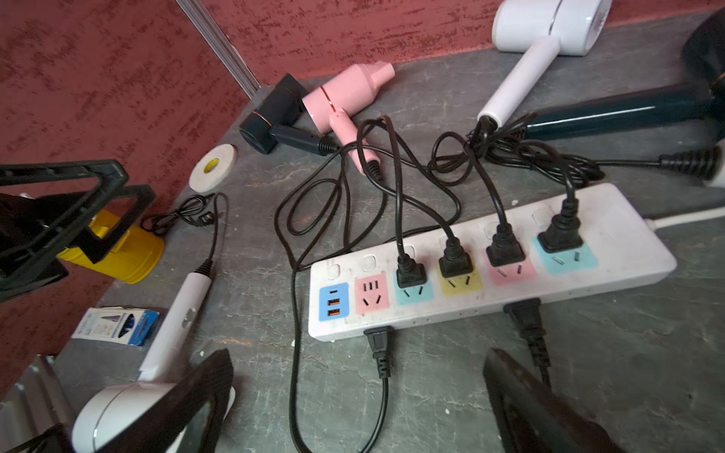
| the power strip/the tape roll farther from lens | The tape roll. |
| gripper opening for the free pink socket at pixel (371, 287) | 3.3 centimetres. |
| range to the black plug at pixel (457, 265) | 22.0 centimetres. |
| the free pink socket at pixel (371, 287) to the black plug at pixel (457, 265) dist | 8.6 centimetres. |
| the black plug at pixel (457, 265) physical width | 2.5 centimetres. |
